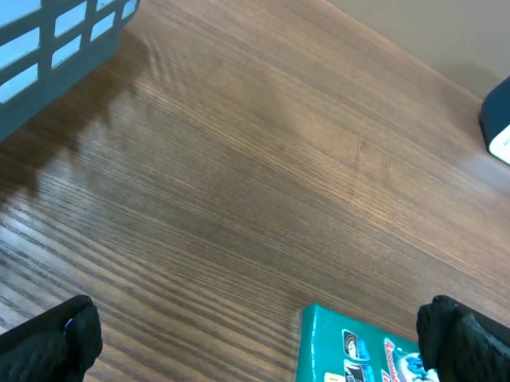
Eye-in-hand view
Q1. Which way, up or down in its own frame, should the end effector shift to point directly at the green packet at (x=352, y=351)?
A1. Down.

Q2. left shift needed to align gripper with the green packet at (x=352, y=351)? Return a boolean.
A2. False

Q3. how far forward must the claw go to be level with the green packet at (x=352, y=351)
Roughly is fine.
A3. Approx. 3 inches.

